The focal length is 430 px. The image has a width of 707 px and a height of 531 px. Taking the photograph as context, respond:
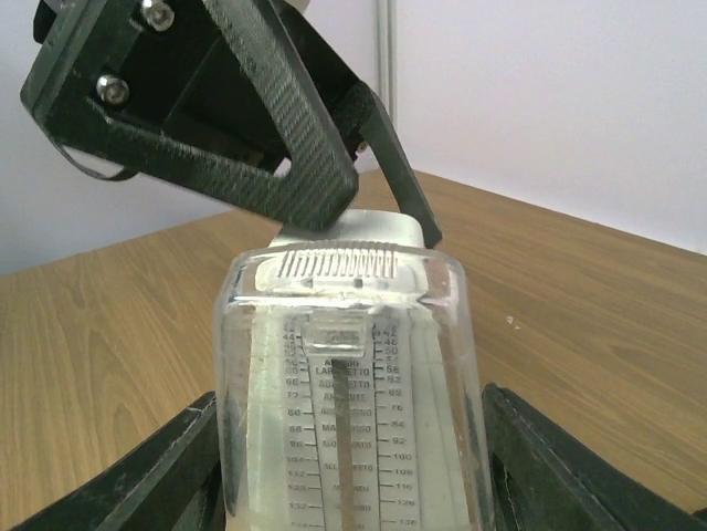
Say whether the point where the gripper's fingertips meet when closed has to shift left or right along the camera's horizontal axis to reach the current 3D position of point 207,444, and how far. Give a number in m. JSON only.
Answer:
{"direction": "left", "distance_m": 0.025}

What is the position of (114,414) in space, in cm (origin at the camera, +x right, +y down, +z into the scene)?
(-18.0, 10.9, 31.9)

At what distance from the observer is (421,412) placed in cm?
6.7

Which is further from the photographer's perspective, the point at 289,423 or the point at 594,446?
the point at 594,446

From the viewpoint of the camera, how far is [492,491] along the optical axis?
7.8 centimetres

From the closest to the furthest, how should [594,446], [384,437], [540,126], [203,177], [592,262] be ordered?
[384,437] < [203,177] < [594,446] < [592,262] < [540,126]

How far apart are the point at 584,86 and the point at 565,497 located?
0.613 m

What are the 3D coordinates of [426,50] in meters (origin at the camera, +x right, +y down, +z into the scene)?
(0.121, -0.366, 0.727)

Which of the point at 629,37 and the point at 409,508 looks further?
the point at 629,37

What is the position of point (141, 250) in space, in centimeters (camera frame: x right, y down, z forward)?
(-28.3, -2.2, 57.1)

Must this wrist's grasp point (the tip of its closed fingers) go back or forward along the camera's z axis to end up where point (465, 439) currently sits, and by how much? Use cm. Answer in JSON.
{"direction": "back", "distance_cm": 2.5}

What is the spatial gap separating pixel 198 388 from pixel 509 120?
56.6 cm

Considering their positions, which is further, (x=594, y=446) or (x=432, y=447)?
(x=594, y=446)

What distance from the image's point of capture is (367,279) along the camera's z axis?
0.061 m

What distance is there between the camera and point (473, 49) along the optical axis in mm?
656

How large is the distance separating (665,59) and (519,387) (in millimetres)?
413

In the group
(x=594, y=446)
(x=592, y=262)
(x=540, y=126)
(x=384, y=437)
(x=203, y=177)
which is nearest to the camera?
(x=384, y=437)

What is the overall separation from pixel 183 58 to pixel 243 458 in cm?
9.7

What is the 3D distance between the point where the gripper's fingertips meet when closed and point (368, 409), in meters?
0.032

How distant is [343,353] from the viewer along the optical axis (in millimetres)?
63

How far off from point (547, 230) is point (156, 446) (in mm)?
560

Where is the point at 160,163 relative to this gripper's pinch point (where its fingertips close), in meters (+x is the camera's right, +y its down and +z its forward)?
(-0.047, -0.058, 0.008)

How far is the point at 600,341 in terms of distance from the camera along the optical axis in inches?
14.13

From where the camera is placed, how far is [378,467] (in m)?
0.067

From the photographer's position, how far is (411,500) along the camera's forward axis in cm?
6.7

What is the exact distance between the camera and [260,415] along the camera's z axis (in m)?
0.068

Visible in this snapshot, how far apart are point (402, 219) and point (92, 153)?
8.0cm
